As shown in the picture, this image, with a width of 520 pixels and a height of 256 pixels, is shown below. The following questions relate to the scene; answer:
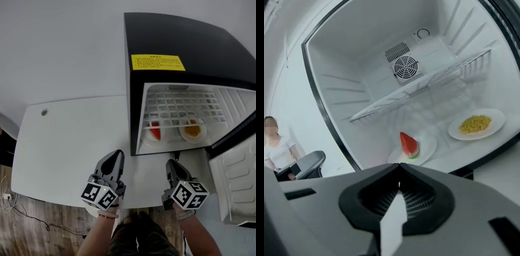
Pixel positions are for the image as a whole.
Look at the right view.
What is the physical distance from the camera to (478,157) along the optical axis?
0.134m

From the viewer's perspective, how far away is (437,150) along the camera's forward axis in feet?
0.717

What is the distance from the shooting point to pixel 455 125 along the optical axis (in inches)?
9.70

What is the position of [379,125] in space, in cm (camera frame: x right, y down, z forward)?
(-4.5, -0.6, 33.7)

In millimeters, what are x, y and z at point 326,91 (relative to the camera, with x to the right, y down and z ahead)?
(-148, -78, 183)

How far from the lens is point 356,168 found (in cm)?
20.7

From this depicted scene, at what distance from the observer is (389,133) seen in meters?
0.379

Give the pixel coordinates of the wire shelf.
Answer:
[421,87]

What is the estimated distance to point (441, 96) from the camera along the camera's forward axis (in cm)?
29.7

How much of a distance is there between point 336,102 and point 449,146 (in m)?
0.286

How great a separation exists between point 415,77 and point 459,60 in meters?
0.187

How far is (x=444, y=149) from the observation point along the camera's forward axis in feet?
0.673

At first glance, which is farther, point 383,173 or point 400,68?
point 400,68

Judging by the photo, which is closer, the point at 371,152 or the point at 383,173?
the point at 383,173

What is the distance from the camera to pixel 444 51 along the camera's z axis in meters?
0.237

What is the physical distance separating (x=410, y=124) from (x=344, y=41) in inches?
13.98

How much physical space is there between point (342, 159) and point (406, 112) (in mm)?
685
